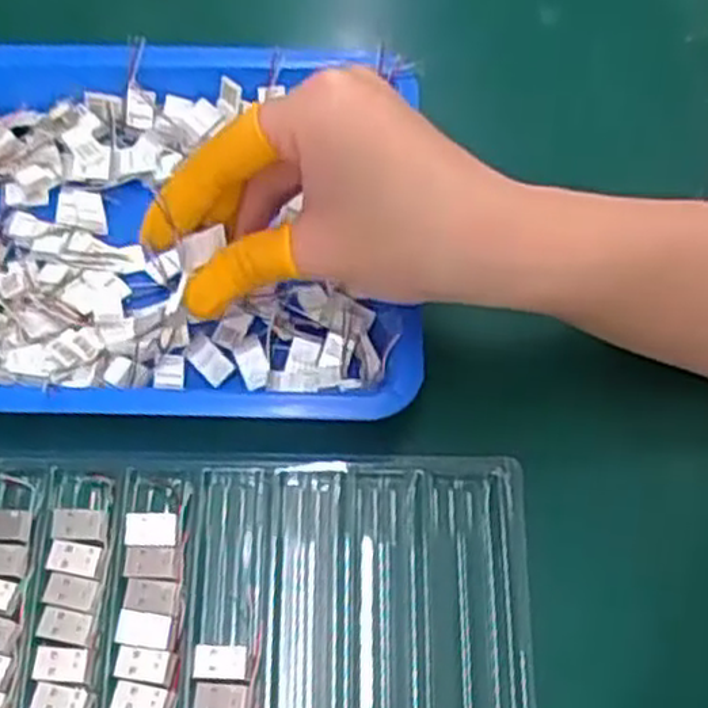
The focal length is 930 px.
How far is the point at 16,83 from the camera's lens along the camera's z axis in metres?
0.42

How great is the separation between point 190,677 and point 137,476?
0.263ft

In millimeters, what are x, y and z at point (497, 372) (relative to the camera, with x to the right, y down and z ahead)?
(57, 9, 378)

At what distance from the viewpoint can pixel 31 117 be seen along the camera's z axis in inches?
16.68

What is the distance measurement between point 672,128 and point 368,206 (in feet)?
0.66

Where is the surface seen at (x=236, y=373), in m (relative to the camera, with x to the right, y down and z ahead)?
(-0.046, 0.009, 0.366)

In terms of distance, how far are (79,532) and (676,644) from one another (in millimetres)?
217

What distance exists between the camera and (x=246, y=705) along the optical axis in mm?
300

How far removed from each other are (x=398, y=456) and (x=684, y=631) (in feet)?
0.39

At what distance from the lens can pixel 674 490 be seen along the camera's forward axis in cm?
35.6

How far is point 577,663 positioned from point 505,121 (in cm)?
25.5

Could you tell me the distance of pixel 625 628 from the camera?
320 mm

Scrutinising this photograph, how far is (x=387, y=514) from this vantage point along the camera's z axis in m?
0.34

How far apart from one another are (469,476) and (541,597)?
53 mm

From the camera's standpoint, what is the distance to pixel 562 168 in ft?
1.49

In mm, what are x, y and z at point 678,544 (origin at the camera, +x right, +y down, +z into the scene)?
(120, 72, 342)

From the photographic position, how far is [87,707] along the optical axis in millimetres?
298

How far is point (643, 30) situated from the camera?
47.5 cm
